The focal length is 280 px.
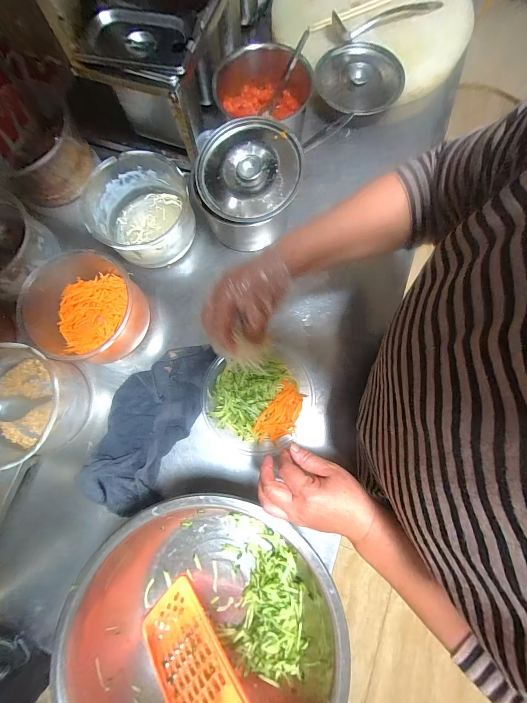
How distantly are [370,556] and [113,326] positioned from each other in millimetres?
502

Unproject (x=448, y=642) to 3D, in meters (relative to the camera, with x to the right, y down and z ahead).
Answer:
(0.167, 0.263, 0.256)

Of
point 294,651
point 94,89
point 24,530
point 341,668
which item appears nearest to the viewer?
point 341,668

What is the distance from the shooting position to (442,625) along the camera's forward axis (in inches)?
10.23

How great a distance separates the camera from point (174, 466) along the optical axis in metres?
0.474

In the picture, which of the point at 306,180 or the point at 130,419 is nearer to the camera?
the point at 130,419

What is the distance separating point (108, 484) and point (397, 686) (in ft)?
5.149

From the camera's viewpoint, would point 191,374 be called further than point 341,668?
Yes

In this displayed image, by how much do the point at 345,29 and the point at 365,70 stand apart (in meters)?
0.093

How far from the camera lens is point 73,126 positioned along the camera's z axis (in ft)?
1.700

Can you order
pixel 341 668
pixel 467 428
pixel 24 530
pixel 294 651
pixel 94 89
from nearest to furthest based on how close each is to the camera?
pixel 467 428, pixel 341 668, pixel 294 651, pixel 94 89, pixel 24 530

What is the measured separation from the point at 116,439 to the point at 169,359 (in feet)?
0.528

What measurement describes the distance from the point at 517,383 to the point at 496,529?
8.8 cm

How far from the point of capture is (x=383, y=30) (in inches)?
23.41

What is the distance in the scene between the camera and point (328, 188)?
571mm

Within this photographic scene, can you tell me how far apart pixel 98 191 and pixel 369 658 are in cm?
182.1

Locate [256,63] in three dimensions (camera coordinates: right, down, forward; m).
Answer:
(-0.013, -0.538, 0.531)

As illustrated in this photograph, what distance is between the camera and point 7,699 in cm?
41.2

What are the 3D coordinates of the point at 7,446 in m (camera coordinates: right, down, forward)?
(-0.414, 0.154, 0.459)

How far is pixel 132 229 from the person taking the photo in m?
0.551

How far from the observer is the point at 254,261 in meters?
0.292

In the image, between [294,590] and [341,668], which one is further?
[294,590]

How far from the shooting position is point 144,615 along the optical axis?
0.438m
